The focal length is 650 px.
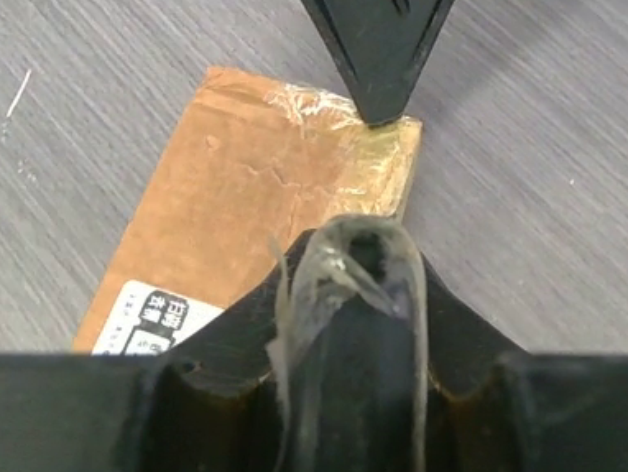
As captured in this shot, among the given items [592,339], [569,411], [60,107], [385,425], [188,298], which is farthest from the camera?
[60,107]

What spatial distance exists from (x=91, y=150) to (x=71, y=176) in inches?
0.54

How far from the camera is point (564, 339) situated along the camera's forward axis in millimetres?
243

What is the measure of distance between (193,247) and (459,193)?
0.125 m

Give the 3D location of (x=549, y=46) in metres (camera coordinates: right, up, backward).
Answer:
(0.107, 0.086, -0.278)

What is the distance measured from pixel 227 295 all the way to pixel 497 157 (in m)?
0.142

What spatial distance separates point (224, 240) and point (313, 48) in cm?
13.7

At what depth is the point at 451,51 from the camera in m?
0.281

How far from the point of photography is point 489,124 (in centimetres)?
27.0

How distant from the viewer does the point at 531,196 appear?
0.851 ft

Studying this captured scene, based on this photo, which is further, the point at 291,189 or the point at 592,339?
the point at 592,339

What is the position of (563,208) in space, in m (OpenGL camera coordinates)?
(0.102, 0.011, -0.257)

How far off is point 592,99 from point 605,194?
45 mm

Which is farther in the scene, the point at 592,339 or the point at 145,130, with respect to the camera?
the point at 145,130

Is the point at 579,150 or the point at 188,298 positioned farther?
the point at 579,150

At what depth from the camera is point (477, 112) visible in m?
0.272

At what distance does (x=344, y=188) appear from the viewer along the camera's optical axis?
0.610 ft

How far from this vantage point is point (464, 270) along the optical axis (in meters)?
0.253

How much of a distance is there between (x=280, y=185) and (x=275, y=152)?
0.011 metres

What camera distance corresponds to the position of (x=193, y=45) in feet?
0.954

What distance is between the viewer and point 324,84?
28.1 cm

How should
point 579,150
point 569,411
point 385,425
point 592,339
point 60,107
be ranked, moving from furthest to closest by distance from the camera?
point 60,107
point 579,150
point 592,339
point 385,425
point 569,411

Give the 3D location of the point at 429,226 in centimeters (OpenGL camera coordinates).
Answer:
(4.7, 0.4, -25.9)
